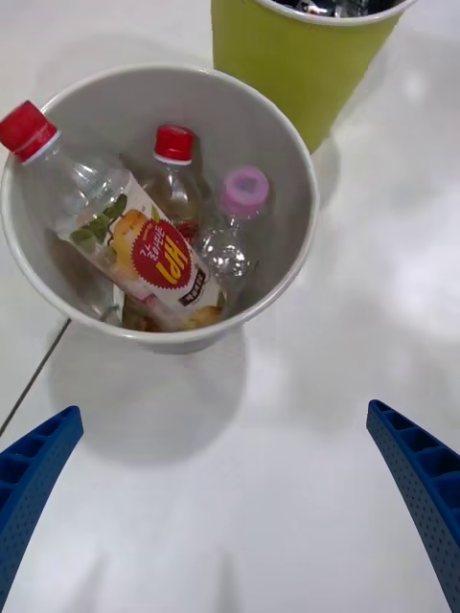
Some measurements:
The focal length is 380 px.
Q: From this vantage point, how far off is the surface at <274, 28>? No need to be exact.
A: 329mm.
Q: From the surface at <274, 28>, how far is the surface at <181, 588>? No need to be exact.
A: 541mm.
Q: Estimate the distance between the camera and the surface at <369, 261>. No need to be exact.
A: 496mm.
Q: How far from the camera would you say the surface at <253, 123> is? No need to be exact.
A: 289mm.
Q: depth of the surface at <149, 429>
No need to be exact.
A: 416mm.
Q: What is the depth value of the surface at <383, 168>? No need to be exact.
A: 536mm.
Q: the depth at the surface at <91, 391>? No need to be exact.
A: 422mm.
